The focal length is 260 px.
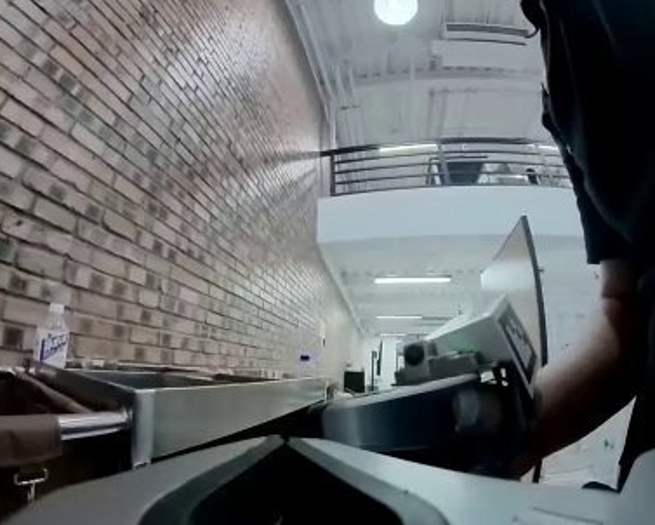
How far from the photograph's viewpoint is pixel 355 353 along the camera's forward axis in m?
5.231

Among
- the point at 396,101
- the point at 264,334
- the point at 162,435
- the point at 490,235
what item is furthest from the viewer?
the point at 396,101

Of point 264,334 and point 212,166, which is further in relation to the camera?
point 264,334

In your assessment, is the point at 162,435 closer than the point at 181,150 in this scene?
Yes

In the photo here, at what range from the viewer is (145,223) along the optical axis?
73.7 centimetres

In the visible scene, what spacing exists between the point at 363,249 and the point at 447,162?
161.2cm

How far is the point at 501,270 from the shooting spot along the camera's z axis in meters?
1.539

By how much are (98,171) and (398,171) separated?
11.473 feet

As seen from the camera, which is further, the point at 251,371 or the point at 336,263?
the point at 336,263

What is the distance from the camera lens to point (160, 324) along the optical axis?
75.0cm

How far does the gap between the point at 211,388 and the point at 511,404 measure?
0.334 m

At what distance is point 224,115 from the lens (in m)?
1.288

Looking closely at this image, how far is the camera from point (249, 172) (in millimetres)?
1535

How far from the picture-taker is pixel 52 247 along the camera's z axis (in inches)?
16.86

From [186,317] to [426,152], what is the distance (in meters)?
3.636

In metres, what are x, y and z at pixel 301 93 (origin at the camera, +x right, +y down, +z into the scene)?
(-0.256, -2.076, 3.029)

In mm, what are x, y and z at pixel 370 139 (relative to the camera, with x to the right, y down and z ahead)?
(859, -2351, 5015)

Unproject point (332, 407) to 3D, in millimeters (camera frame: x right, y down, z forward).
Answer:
(4, 69, 113)

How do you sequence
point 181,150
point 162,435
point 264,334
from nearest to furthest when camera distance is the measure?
1. point 162,435
2. point 181,150
3. point 264,334

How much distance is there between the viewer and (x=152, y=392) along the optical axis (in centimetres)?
21.4

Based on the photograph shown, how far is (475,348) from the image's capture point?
0.591ft

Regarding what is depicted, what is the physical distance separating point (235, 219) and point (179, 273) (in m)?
0.525

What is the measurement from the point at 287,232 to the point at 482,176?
8.996 feet
